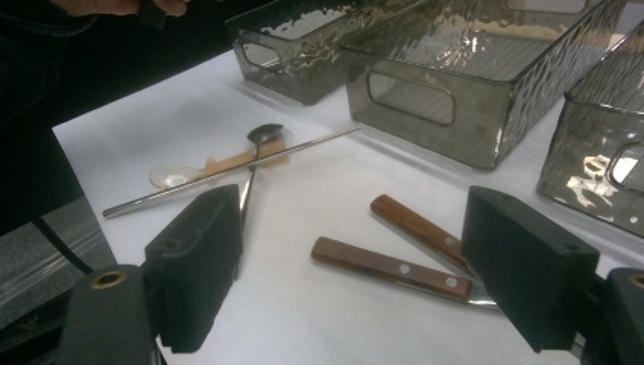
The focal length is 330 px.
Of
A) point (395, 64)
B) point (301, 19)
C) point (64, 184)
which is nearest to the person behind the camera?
point (395, 64)

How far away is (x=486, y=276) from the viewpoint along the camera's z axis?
0.088m

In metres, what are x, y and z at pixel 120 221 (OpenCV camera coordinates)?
(-0.176, 0.034, 0.288)

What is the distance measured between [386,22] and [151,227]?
0.950 feet

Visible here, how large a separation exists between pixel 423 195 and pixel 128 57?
3.881 ft

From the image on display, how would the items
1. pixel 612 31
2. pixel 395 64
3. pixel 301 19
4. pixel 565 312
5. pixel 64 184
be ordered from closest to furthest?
pixel 565 312 < pixel 395 64 < pixel 612 31 < pixel 301 19 < pixel 64 184

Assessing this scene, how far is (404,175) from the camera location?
10.64 inches

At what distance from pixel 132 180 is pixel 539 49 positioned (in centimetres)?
47.5

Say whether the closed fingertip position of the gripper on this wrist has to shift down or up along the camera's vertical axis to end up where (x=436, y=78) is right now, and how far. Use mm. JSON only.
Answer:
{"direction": "up", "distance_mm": 81}

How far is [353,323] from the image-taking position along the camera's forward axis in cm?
18.8

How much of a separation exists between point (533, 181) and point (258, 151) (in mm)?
223

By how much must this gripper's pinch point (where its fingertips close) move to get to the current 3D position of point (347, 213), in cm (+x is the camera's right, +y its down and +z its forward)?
(1.0, 1.7, 13.8)

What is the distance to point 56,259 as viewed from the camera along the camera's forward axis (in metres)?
1.166

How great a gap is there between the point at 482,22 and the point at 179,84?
43.4 centimetres

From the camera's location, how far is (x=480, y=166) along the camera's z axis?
0.253 m

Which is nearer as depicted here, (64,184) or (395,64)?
(395,64)

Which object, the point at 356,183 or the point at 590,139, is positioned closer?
the point at 590,139

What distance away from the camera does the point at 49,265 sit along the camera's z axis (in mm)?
1149

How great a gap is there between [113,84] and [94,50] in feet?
0.375

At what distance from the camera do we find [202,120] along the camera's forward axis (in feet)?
1.300

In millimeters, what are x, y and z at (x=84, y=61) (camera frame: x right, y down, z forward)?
(-754, -385, 1041)

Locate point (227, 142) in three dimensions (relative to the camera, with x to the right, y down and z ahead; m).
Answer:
(-0.101, -0.043, 0.354)

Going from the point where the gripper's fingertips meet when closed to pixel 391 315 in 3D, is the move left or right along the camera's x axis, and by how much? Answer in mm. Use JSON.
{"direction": "right", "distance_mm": 31}

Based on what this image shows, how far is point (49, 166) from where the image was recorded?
1.180 metres

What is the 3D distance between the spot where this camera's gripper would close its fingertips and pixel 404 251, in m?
0.121

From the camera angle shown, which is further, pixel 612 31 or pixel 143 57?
pixel 143 57

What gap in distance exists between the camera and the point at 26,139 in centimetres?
109.9
